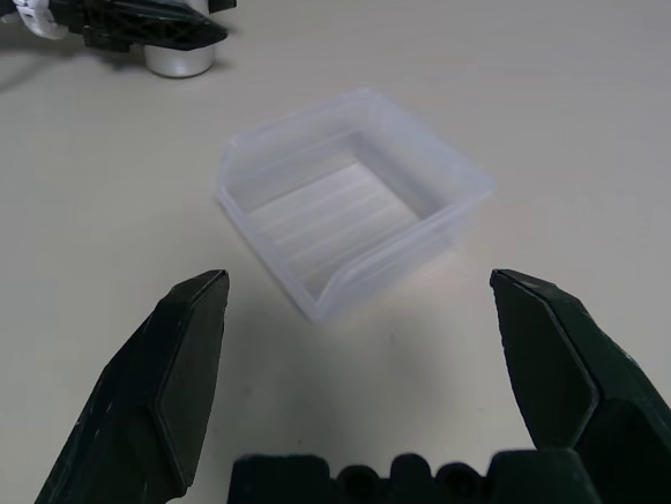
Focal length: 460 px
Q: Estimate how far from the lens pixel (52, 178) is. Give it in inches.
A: Approx. 11.4 in.
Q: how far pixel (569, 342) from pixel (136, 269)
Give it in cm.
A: Approx. 22.2 cm.
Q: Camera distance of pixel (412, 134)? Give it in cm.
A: Approx. 32.1 cm.
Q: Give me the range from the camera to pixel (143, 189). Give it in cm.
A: Approx. 28.7 cm.
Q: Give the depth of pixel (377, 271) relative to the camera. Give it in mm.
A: Approx. 250 mm.
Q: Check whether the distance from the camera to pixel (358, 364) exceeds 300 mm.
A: Nope.
